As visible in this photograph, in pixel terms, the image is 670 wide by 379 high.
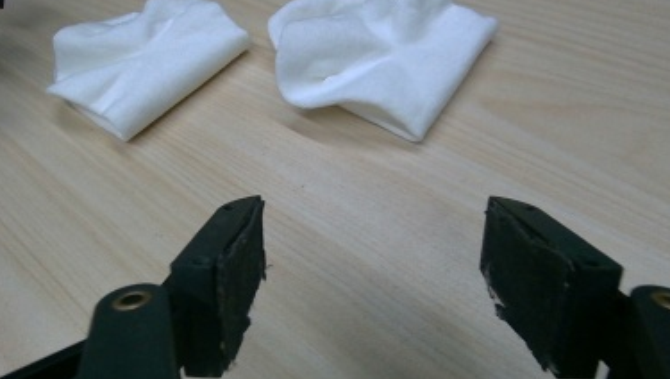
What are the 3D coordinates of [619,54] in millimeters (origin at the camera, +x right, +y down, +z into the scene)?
(133, -63, 180)

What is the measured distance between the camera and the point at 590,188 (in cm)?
14.3

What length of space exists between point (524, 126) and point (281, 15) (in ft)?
0.420

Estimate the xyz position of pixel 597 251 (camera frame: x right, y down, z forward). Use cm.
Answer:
(4.6, 1.1, 6.7)

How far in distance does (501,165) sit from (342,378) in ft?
0.325

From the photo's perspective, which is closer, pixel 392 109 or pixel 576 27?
pixel 392 109

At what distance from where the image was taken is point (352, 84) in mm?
163

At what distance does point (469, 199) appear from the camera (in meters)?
0.146

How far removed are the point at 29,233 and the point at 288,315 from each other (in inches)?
4.65

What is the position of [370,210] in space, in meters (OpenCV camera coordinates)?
(0.014, 0.008, 0.148)

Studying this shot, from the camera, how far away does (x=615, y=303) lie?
0.208 feet

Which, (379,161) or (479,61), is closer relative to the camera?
(379,161)

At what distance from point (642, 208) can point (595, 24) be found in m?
0.109

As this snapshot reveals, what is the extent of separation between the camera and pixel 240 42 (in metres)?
0.203

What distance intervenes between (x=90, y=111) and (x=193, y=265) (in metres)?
0.165

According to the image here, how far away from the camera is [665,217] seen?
0.133 m

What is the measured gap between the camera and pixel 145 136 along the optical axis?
18.5 cm

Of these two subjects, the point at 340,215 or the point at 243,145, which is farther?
the point at 243,145

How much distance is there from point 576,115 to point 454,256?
87 mm

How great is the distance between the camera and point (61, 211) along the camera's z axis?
0.542ft

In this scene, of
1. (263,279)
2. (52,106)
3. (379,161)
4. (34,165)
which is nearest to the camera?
(263,279)

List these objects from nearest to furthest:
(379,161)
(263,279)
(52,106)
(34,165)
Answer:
(263,279), (379,161), (34,165), (52,106)

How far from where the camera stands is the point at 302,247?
0.467 feet
